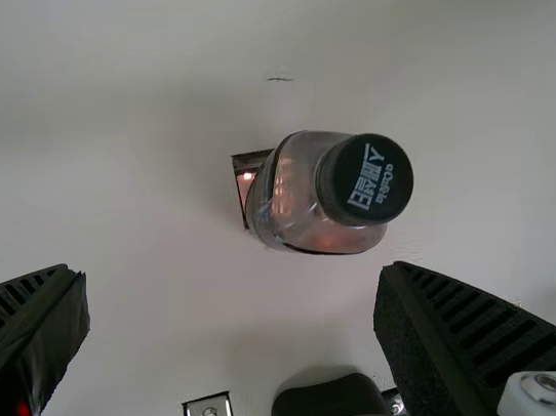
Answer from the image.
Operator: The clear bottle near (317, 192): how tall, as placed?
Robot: 0.164 metres
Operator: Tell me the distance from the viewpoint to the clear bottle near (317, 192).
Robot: 0.181 metres
